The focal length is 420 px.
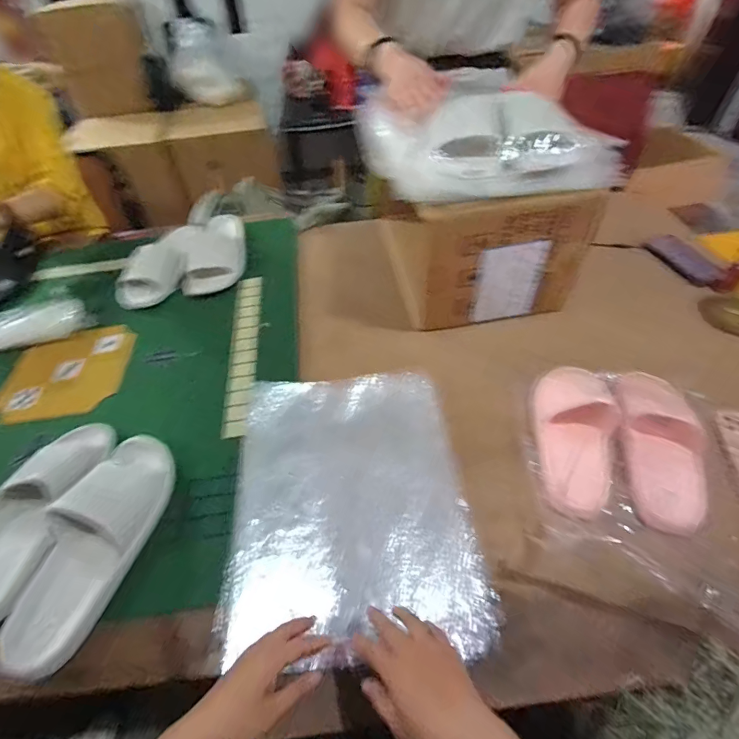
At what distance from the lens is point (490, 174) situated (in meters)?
0.600

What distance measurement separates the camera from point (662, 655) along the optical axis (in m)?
0.439

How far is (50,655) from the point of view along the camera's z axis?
1.474 feet

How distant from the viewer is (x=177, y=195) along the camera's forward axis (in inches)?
65.99

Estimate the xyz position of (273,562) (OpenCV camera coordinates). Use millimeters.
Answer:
(-120, 240, 517)

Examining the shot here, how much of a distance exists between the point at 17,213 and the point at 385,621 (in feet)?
3.379

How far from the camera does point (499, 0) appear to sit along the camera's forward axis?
80.5 cm

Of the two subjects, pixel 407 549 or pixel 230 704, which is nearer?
pixel 230 704

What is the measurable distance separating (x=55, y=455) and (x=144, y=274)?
1.377ft

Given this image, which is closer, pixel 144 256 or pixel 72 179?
pixel 144 256

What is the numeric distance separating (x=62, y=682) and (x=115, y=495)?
7.88 inches

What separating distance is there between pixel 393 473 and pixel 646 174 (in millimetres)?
1616

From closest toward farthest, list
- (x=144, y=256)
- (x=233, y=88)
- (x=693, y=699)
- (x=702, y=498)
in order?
(x=693, y=699)
(x=702, y=498)
(x=144, y=256)
(x=233, y=88)

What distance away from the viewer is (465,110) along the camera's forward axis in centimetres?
64.2

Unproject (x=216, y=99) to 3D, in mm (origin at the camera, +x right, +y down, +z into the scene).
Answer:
(-688, -1218, 1881)

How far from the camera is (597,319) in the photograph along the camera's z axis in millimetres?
929

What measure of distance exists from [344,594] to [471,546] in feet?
0.551

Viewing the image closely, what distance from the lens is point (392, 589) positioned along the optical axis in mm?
503

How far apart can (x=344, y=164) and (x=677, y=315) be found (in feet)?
3.069

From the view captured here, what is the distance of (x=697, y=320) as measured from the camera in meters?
0.766

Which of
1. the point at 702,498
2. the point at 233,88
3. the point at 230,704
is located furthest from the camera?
the point at 233,88

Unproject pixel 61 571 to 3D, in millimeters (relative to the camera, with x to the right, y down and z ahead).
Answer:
(-367, 241, 496)
